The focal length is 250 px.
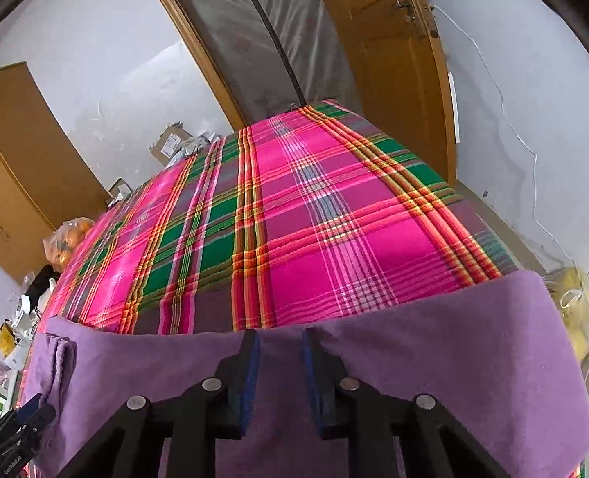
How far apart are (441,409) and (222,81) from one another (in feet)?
5.657

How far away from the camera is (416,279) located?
136 mm

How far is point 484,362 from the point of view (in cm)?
8.2

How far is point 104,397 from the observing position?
13.1 centimetres

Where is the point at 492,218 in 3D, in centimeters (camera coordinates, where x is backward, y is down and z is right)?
(-87.5, -12.6, 88.9)

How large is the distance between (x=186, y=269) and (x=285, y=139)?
27.6 cm

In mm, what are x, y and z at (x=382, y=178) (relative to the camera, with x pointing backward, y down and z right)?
(-220, -58, 81)

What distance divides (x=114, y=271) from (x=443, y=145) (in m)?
0.998

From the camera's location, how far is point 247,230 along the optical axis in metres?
0.232

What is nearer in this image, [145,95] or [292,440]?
[292,440]

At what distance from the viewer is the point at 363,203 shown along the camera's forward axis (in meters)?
0.203

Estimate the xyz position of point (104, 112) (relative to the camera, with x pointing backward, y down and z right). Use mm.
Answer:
(-1175, -909, -1241)

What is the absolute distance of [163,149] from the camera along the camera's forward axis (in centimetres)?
127.2

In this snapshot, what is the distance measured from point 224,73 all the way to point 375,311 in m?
1.769

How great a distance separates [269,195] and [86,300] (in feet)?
1.049

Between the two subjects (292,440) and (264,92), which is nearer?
(292,440)

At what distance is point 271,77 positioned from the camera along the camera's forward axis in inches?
57.57

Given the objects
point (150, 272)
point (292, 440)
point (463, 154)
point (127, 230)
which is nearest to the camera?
point (292, 440)

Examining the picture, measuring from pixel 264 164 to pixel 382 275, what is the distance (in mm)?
250

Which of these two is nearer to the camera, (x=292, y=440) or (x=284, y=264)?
(x=292, y=440)

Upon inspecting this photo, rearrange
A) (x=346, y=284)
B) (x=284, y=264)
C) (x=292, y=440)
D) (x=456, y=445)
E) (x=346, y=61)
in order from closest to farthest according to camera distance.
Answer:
(x=456, y=445), (x=292, y=440), (x=346, y=284), (x=284, y=264), (x=346, y=61)

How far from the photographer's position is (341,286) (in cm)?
15.2

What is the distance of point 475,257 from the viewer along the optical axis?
12.9 cm
